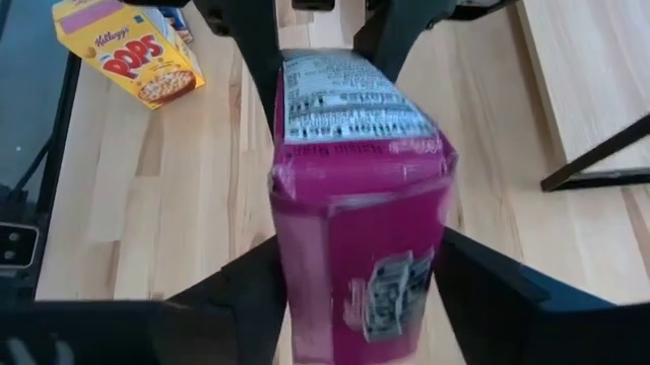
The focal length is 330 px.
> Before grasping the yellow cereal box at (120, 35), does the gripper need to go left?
yes
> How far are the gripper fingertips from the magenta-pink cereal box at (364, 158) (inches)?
Looks like 2.0 inches.
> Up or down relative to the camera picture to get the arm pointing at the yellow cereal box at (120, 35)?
Go up to aim at the yellow cereal box at (120, 35).
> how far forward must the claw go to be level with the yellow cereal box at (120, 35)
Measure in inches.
9.0 inches in the pointing direction.
